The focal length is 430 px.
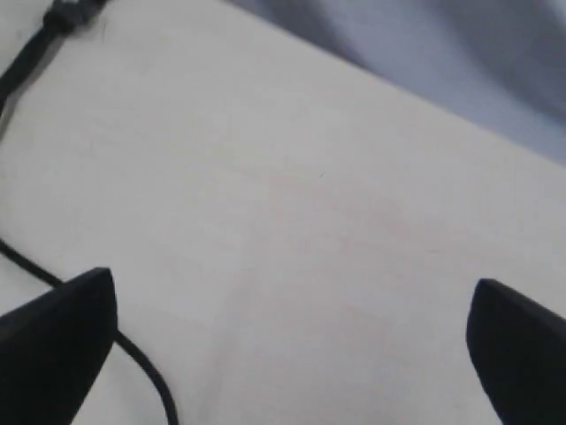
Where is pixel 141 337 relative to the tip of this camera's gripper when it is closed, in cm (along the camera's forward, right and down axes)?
(19.3, -10.2, 6.8)

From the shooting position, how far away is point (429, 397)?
0.355 metres

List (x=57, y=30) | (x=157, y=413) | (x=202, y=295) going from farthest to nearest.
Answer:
(x=57, y=30)
(x=202, y=295)
(x=157, y=413)

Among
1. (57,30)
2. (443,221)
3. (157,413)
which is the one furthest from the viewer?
(443,221)

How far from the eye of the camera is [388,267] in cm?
39.8

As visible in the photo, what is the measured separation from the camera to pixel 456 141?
49.6 cm

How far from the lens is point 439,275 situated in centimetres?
41.0

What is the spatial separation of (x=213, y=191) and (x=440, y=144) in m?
0.264

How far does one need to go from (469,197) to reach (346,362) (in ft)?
0.746

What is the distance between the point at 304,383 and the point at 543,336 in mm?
269

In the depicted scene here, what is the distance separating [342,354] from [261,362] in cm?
6.7

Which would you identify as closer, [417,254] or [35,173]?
[35,173]

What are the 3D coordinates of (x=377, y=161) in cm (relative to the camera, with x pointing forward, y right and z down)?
(44.9, 9.7, -3.5)

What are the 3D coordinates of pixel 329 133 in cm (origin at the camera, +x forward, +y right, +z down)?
(44.6, 4.8, -6.4)

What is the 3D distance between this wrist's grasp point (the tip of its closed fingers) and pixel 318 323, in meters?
0.247

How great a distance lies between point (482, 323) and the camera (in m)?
0.113

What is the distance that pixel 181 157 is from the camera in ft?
1.263

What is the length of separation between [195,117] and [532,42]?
605 millimetres

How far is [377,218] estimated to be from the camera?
418 millimetres

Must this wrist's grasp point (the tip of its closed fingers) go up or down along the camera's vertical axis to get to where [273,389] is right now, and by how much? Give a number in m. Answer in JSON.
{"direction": "down", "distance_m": 0.109}

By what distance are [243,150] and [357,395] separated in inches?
8.96

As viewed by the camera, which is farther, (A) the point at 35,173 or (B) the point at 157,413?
(A) the point at 35,173

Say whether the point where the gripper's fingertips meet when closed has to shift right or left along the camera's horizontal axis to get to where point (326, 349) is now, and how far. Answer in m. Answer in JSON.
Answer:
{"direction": "right", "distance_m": 0.034}

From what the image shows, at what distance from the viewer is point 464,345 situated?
15.17 inches

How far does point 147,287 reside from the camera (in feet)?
1.080

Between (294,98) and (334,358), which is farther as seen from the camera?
(294,98)

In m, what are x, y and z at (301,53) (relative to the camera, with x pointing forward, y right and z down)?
(0.483, 0.021, -0.157)
